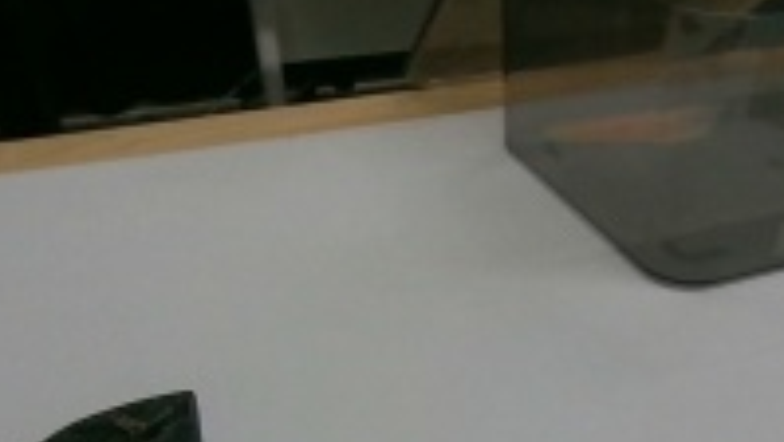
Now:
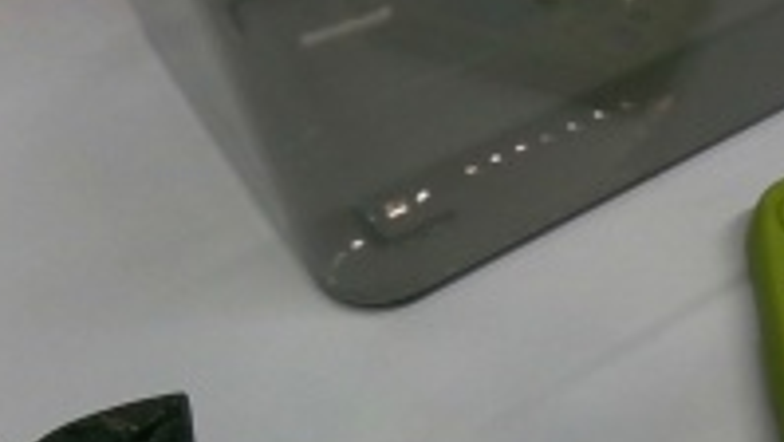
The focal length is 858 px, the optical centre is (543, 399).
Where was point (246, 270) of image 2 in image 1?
[589, 264]
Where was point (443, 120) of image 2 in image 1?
[721, 202]
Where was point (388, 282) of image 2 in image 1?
[690, 274]
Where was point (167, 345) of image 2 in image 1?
[541, 290]
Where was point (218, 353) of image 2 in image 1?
[576, 298]
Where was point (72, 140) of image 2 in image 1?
[464, 194]
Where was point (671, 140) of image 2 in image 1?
out of view
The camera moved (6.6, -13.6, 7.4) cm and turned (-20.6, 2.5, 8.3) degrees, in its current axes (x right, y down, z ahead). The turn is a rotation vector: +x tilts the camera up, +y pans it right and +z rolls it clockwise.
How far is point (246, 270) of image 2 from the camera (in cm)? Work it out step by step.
Same point in image 1: (589, 264)
Lens distortion: small
Corrected for the turn = (589, 264) rotated by (20.6, -2.5, -8.3) degrees = (508, -89)
Shift in y = -89 - 270 = -359 px
Pixels from centre = -89 - 399 = -488 px
Depth = (focal length · move down - pixels from centre · move ahead) / shift = (858 · (-13.6) - (-488) · 7.4) / (-359) = (-11668.8 - (-3611.2)) / (-359) = -8057.6 / (-359) = 22.4 cm
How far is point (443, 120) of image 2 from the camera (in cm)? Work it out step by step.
Same point in image 1: (721, 202)
Lens distortion: small
Corrected for the turn = (721, 202) rotated by (20.6, -2.5, -8.3) degrees = (649, -192)
Shift in y = -192 - 120 = -312 px
Pixels from centre = -192 - 399 = -591 px
Depth = (focal length · move down - pixels from centre · move ahead) / shift = (858 · (-13.6) - (-591) · 7.4) / (-312) = (-11668.8 - (-4373.4)) / (-312) = -7295.4 / (-312) = 23.4 cm
